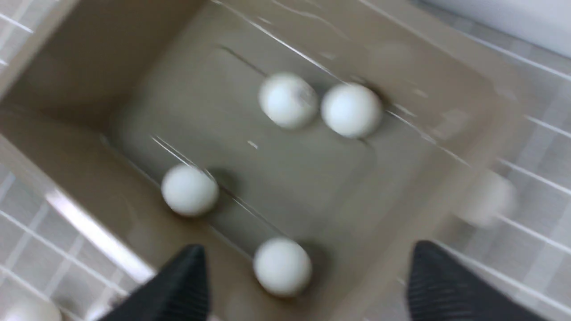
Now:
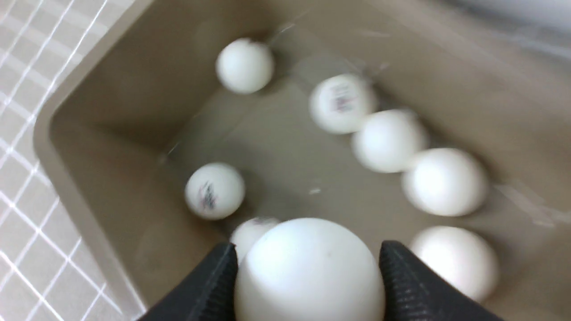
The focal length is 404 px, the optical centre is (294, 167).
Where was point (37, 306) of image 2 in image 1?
out of view
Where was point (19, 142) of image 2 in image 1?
out of view
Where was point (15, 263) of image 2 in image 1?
out of view
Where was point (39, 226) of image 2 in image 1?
out of view
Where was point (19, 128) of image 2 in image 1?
out of view
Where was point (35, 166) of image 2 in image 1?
out of view
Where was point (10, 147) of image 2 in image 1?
out of view
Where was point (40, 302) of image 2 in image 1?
out of view
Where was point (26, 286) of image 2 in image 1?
out of view
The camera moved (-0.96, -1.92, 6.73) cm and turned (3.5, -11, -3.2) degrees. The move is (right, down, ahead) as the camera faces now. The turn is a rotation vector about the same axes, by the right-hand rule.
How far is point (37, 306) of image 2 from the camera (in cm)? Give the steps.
In image 1: out of view, so can't triangulate
Estimated depth ≈ 37.3 cm
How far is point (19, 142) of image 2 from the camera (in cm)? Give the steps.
In image 1: out of view, so can't triangulate
Estimated depth ≈ 45.3 cm
